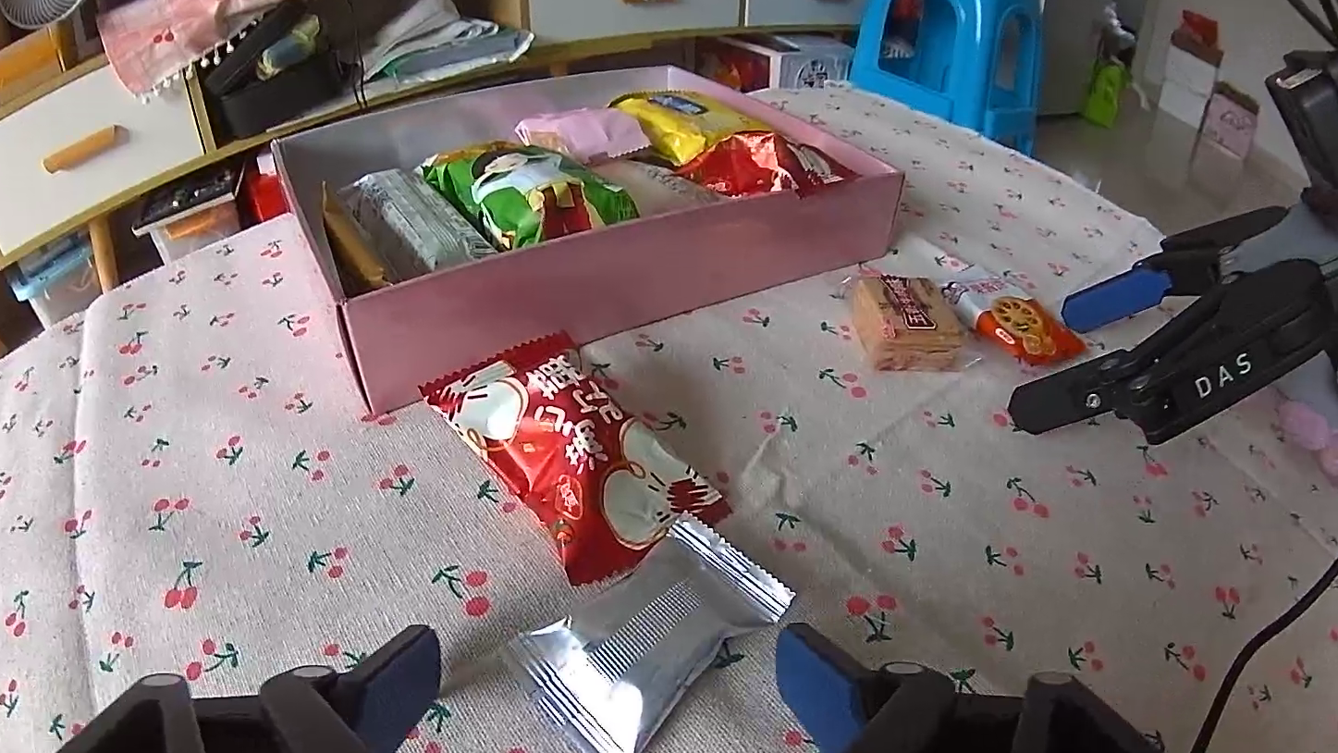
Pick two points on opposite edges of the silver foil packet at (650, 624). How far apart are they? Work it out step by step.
Real size ≈ 6.0 cm
Endpoints: (552, 721), (731, 545)
Size in pixels = √((731 - 552)² + (721 - 545)²) = 251 px
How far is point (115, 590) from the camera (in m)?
0.173
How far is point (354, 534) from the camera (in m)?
0.187
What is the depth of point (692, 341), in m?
0.250
